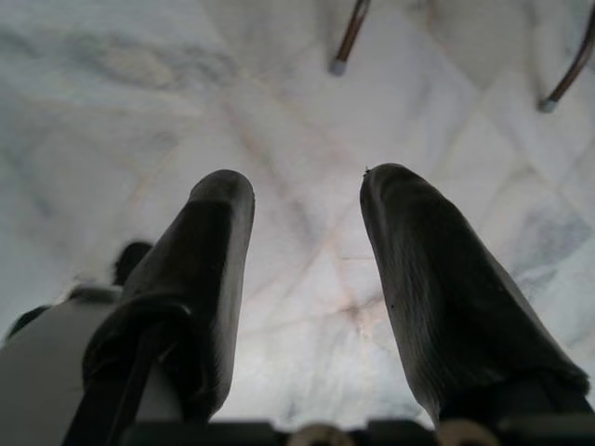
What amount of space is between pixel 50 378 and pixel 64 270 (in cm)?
49.4

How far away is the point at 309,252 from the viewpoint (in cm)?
64.8

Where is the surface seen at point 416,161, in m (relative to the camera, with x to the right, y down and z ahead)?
(0.224, -0.107, 0.706)

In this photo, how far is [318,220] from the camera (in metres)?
0.651

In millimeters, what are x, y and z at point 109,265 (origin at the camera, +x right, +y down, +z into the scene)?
(-286, 72, 571)

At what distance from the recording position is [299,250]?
25.33 inches

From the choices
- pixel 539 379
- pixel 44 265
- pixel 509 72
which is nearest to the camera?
pixel 539 379

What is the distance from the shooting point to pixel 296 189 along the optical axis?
0.641m

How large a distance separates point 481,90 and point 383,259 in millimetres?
827

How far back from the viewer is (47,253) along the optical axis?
55.4 cm

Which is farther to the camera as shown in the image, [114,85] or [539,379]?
[114,85]

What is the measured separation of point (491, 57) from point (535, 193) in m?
0.304

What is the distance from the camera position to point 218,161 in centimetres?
61.1

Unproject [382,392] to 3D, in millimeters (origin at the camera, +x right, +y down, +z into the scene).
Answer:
(157, 320, 686)

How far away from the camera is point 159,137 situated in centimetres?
59.1

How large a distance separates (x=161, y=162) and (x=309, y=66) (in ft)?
0.975

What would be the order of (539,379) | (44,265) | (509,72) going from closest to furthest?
(539,379) → (44,265) → (509,72)

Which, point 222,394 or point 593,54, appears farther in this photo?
point 593,54

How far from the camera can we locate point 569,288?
2.660 ft

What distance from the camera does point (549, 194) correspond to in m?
0.800

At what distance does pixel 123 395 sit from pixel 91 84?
2.056ft

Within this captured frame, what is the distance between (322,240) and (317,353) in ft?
0.648

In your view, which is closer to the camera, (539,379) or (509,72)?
(539,379)
